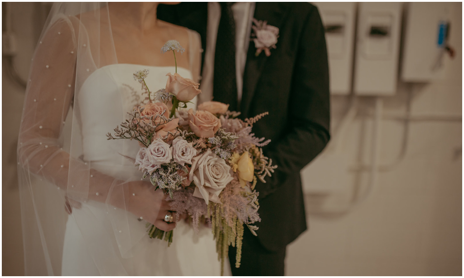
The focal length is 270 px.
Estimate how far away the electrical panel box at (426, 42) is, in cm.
132.4
